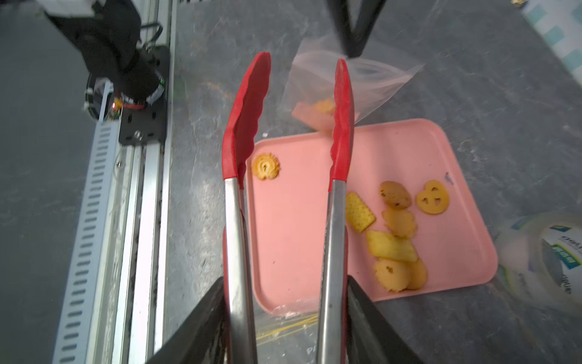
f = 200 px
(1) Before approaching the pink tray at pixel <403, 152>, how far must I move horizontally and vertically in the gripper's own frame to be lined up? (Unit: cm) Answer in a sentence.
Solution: The alignment correction needed for the pink tray at pixel <403, 152> in the gripper's frame is 17.8 cm to the right and 2.2 cm down.
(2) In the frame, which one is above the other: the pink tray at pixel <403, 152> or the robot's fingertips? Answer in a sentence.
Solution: In the frame, the pink tray at pixel <403, 152> is above the robot's fingertips.
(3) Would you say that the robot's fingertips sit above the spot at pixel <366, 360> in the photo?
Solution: Yes.
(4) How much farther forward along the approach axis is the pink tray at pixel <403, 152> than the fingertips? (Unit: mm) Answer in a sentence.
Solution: The approach-axis offset between the TCP and the pink tray at pixel <403, 152> is 236 mm.
